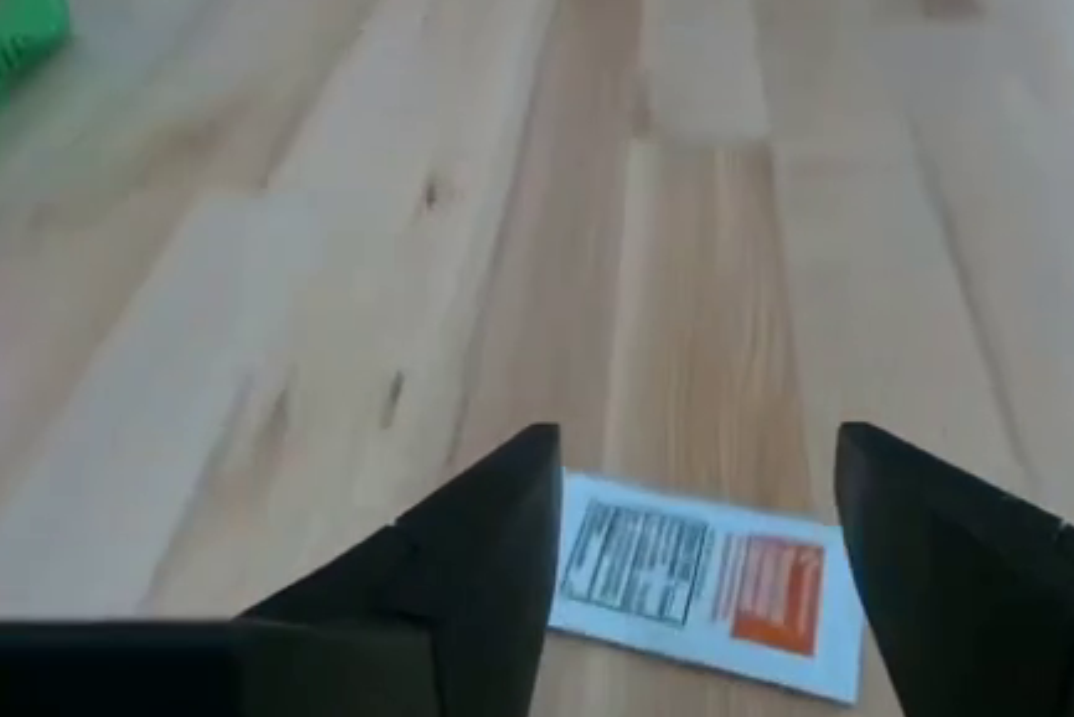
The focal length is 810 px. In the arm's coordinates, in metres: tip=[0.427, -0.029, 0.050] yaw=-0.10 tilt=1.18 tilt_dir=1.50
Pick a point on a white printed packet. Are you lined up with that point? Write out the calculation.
White printed packet: pixel (705, 581)
Going straight down, the gripper lands at: (712, 643)
Error right in the picture ~ -0.001 m
Error up in the picture ~ 0.012 m
Picture right, in the arm's axes = (cos(yaw), sin(yaw)) = (cos(-0.10), sin(-0.10)) = (0.995, -0.100)
Picture up, in the arm's axes = (-sin(yaw), cos(yaw)) = (0.100, 0.995)
Move = error right * picture right + error up * picture up = -0.001 * (0.995, -0.100) + 0.012 * (0.100, 0.995) = (0.000, 0.012) m
New position = tip + move = (0.427, -0.029) + (0.000, 0.012) = (0.427, -0.017) m
Length of the move = sqrt(0.000**2 + 0.012**2) = 0.012 m
Lined up (within 0.02 m)? 0.012 < 0.02, so yes
